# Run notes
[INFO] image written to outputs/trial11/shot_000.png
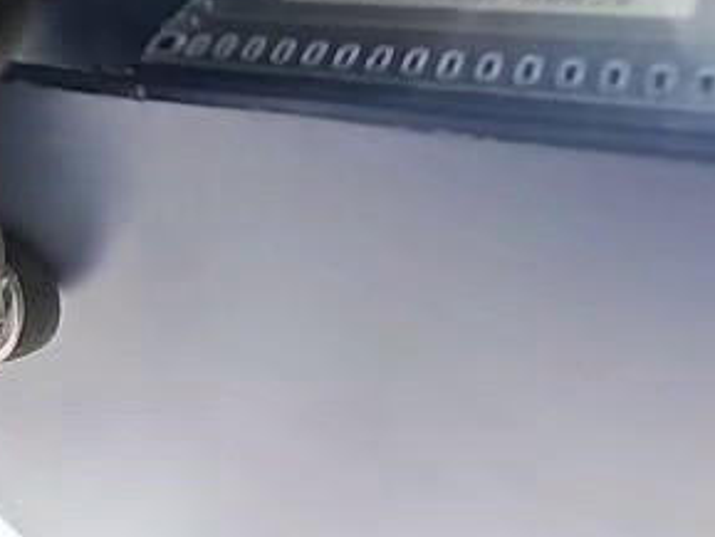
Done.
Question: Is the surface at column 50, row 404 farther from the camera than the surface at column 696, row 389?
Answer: Yes

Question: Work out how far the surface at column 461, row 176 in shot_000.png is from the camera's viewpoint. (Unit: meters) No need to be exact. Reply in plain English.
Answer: Along the camera's viewing axis, the surface at column 461, row 176 in shot_000.png is 0.09m out.

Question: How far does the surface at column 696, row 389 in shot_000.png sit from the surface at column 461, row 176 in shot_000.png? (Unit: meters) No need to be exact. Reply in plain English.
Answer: The distance separating the surface at column 461, row 176 in shot_000.png and the surface at column 696, row 389 in shot_000.png is roughly 0.05m.

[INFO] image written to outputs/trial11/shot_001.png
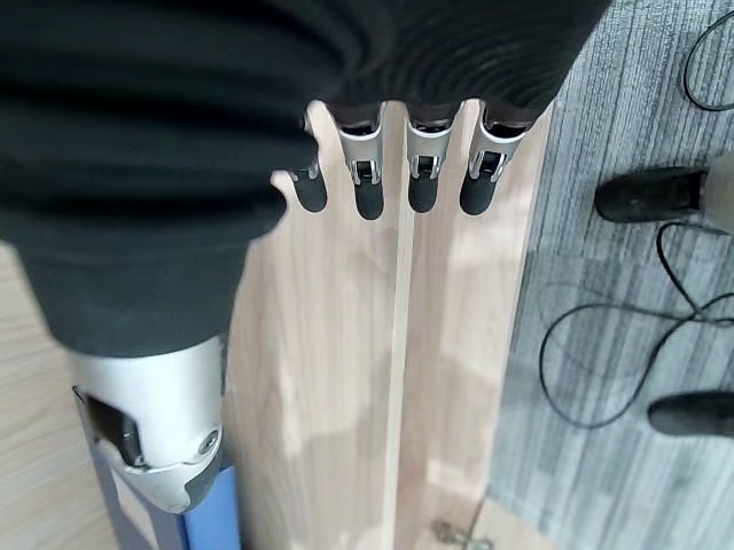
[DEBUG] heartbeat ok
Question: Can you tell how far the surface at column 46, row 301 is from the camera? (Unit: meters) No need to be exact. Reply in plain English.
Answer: The surface at column 46, row 301 sits 0.05m from the camera.

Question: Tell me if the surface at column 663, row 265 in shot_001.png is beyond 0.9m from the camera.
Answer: No

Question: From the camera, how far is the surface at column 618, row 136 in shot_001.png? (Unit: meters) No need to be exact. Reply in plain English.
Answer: The picture puts the surface at column 618, row 136 in shot_001.png at a depth of 0.51m.

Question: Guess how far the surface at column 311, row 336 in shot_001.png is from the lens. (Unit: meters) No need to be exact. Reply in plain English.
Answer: The z-distance from the camera to the surface at column 311, row 336 in shot_001.png is 0.27m.

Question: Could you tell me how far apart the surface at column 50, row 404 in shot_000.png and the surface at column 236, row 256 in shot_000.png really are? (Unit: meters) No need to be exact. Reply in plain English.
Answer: distance from the surface at column 50, row 404 in shot_000.png to the surface at column 236, row 256 in shot_000.png is roughly 0.08m

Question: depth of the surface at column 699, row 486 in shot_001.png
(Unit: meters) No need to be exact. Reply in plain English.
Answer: The surface at column 699, row 486 in shot_001.png lies at roughly 0.55m from the camera.

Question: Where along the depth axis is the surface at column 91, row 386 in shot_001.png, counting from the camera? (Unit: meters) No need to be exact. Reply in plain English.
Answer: In camera coordinates, the surface at column 91, row 386 in shot_001.png has a depth of 0.06m.

